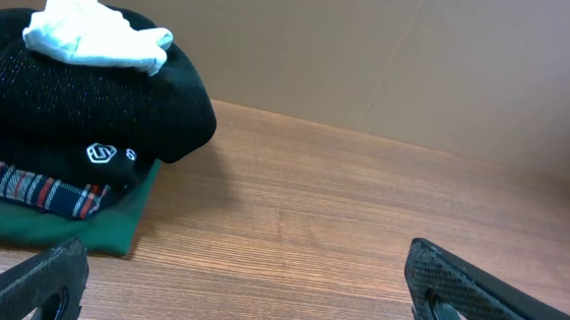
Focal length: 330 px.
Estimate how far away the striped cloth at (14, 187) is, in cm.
26.8
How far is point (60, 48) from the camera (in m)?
0.259
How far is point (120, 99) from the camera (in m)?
0.271
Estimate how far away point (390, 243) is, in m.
0.393
